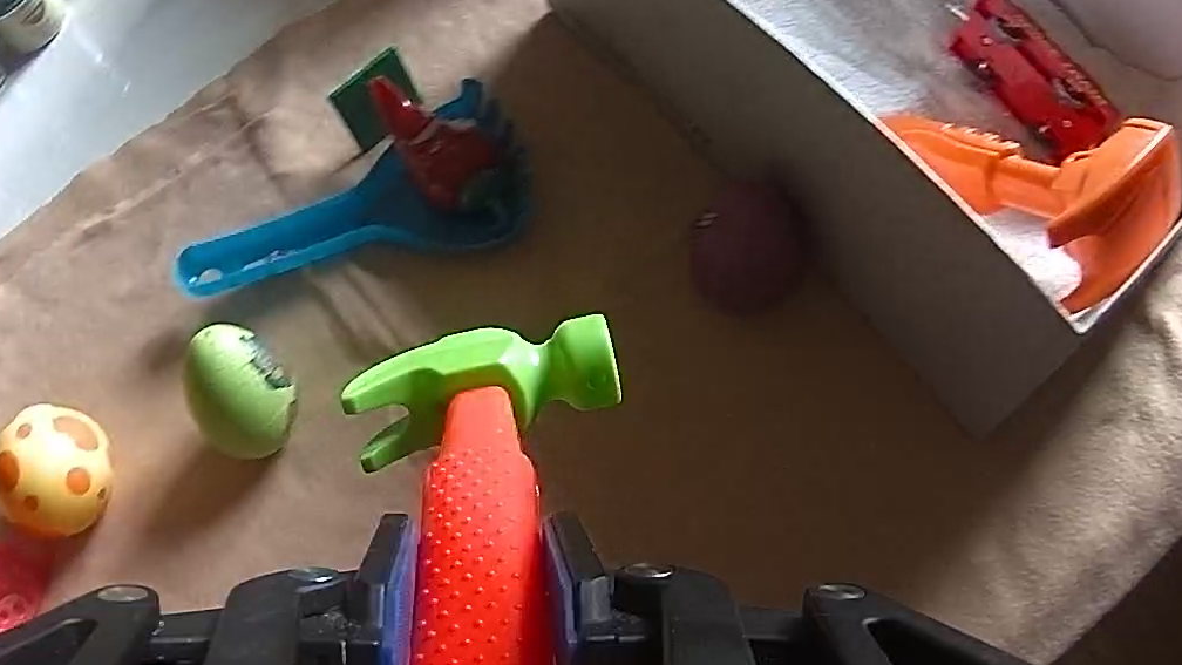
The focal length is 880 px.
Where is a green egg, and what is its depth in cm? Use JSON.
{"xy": [242, 391], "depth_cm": 35.5}
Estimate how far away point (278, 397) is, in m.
0.367
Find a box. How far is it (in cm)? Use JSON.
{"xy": [749, 86], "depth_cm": 32.0}
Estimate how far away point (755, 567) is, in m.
0.324
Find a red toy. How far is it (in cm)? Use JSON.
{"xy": [1025, 68], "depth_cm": 31.5}
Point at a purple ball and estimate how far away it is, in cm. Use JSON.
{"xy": [746, 262], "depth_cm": 33.3}
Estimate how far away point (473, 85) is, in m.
0.423
